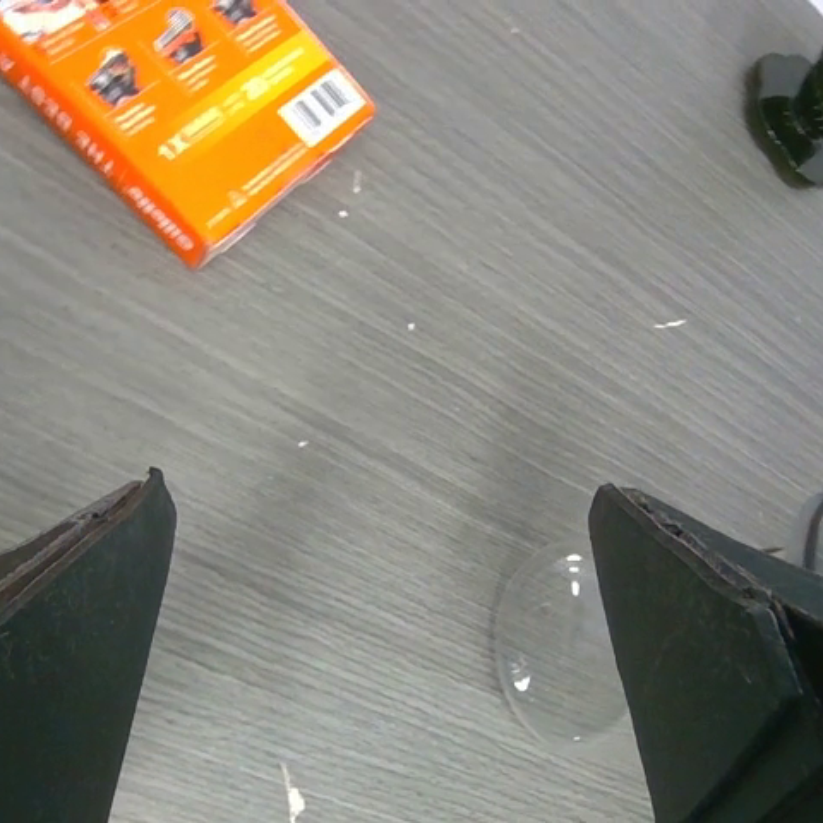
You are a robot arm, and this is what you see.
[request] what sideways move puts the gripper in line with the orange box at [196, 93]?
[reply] left by 71 mm
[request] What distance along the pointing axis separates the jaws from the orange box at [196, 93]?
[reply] 181 mm
